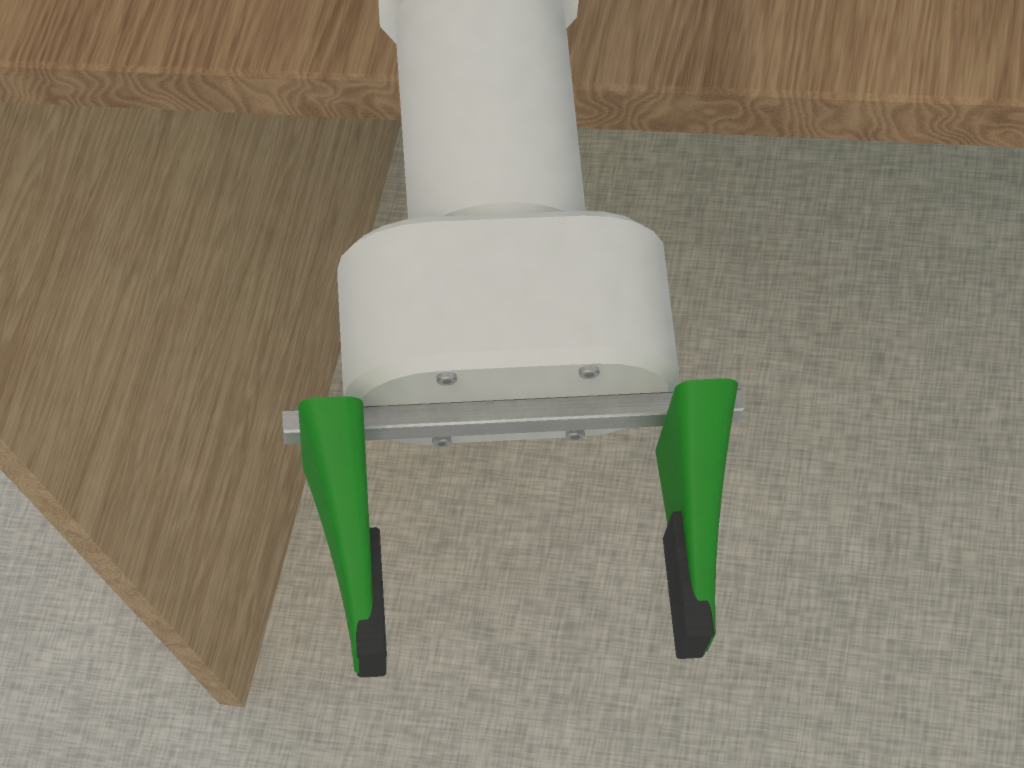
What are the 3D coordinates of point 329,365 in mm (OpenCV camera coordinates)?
(-142, -14, 1677)

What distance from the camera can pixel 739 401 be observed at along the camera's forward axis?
1.735 feet

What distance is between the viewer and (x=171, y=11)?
2.829 ft

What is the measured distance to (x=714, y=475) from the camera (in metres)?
0.506

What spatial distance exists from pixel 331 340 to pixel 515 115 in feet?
3.770

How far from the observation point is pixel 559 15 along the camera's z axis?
0.564 meters

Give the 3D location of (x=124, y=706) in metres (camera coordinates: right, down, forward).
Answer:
(-0.286, 0.238, 1.587)

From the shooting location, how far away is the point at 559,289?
51.5 centimetres

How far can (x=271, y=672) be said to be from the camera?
157.5 centimetres

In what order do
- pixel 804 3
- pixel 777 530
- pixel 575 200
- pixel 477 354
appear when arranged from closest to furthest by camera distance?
pixel 477 354
pixel 575 200
pixel 804 3
pixel 777 530

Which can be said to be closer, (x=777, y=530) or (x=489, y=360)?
(x=489, y=360)

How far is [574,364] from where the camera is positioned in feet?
1.673

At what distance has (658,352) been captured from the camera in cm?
51.7

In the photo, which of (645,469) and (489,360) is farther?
(645,469)

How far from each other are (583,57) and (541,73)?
10.40 inches

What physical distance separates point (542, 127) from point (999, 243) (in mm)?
1137

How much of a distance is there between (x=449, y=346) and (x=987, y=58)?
0.338 metres

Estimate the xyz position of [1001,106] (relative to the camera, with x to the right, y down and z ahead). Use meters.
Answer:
(0.173, -0.098, 0.760)

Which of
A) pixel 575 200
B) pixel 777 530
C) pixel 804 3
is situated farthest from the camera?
pixel 777 530

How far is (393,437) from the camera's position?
1.727ft

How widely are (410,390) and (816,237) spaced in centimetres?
117.3

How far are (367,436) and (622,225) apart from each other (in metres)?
0.081
